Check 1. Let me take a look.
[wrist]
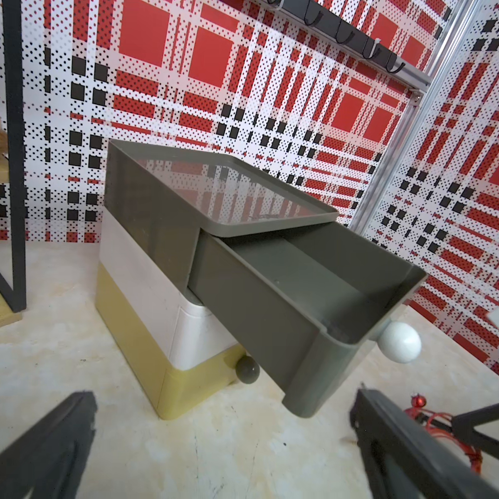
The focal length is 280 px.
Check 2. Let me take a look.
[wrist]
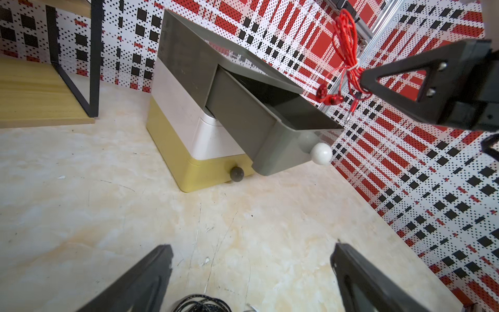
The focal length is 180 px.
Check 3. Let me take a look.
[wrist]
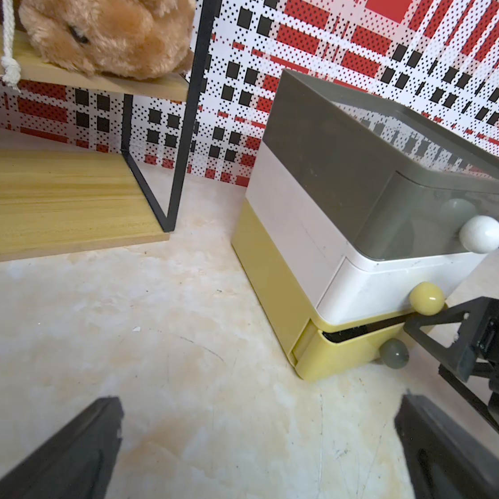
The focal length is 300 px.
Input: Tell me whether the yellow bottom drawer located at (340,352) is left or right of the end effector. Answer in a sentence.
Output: Relative to the gripper, the yellow bottom drawer located at (340,352) is on the right.
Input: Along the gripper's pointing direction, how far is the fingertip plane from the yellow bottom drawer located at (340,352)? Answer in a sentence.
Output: Along the tool axis, the yellow bottom drawer located at (340,352) sits beyond the tool tip by 14.9 cm.
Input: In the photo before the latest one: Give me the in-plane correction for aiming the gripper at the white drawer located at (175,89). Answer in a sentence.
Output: The lateral and vertical move bringing the gripper in line with the white drawer located at (175,89) is 12.3 cm left and 4.8 cm up.
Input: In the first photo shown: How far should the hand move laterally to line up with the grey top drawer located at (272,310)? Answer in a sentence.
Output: The left/right displacement of the grey top drawer located at (272,310) relative to the tool tip is 3.1 cm right.
